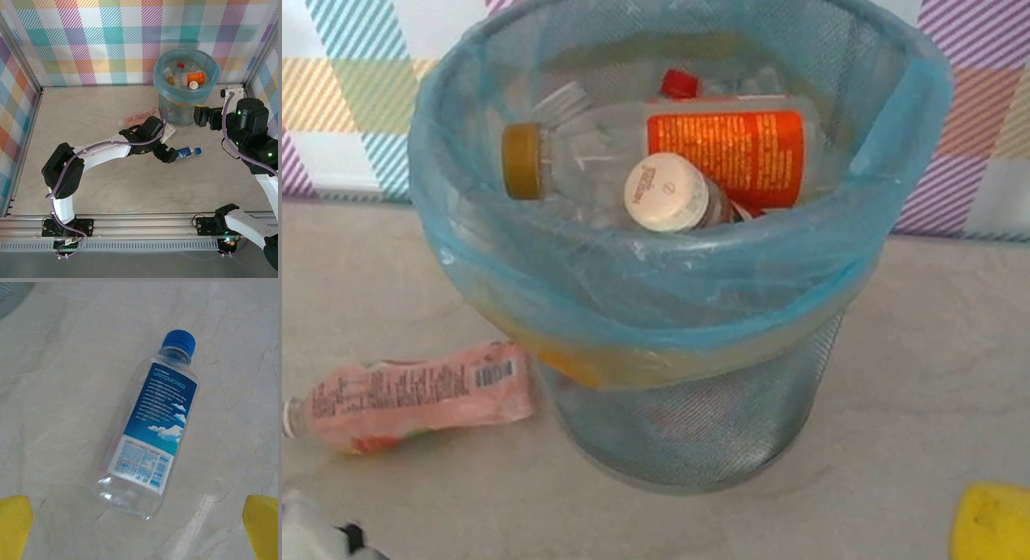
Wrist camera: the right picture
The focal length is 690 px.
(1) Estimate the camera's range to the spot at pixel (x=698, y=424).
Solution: 43.2 cm
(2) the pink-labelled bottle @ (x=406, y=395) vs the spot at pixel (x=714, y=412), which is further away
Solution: the pink-labelled bottle @ (x=406, y=395)
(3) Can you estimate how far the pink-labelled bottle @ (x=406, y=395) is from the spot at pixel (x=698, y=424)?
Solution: 22.3 cm
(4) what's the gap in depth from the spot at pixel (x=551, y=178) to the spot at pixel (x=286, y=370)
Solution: 24.6 cm
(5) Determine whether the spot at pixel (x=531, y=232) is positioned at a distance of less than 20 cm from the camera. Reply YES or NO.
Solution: NO
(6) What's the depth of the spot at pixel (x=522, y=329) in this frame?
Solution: 32.2 cm
